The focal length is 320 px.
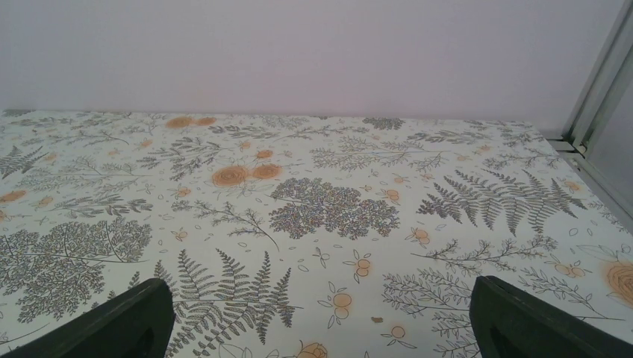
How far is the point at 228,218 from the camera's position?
0.303 metres

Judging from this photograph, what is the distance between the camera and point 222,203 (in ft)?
1.050

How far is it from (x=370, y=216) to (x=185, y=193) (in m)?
0.193

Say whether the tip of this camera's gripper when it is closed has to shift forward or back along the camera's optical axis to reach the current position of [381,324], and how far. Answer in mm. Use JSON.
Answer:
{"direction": "forward", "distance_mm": 117}

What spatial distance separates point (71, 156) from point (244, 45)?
0.879ft

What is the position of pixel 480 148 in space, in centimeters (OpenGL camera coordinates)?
(19.7, 4.0, -38.7)

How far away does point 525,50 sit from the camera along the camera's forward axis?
0.394 m

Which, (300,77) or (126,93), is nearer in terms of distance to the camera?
(300,77)

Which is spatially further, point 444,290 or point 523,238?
point 523,238

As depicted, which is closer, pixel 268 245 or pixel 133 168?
pixel 268 245

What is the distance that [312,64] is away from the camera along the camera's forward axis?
0.439 metres

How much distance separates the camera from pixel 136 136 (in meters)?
0.446

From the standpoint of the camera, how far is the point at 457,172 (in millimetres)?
349

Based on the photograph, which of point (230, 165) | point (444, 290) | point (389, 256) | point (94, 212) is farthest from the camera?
point (230, 165)

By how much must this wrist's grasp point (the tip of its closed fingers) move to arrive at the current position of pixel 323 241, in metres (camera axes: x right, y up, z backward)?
(0.003, -0.017, -0.180)

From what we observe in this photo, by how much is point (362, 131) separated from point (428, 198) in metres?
0.152

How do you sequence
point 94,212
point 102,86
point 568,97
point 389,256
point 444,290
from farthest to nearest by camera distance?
1. point 102,86
2. point 568,97
3. point 94,212
4. point 389,256
5. point 444,290

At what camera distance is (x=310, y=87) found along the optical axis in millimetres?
459

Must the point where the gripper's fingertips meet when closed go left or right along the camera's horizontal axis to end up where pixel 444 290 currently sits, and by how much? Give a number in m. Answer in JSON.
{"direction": "right", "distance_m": 0.090}

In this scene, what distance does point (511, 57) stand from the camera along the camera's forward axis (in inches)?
15.79

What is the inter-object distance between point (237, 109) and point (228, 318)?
1.146 ft

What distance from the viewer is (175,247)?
0.274 m

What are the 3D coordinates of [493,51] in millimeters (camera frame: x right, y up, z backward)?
(220, 164, -400)

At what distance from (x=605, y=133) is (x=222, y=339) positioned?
48.3 centimetres

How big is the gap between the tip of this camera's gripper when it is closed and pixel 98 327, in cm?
5.6

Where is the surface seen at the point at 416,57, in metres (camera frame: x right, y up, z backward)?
(0.128, 0.162, -0.417)

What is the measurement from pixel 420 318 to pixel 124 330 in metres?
0.189
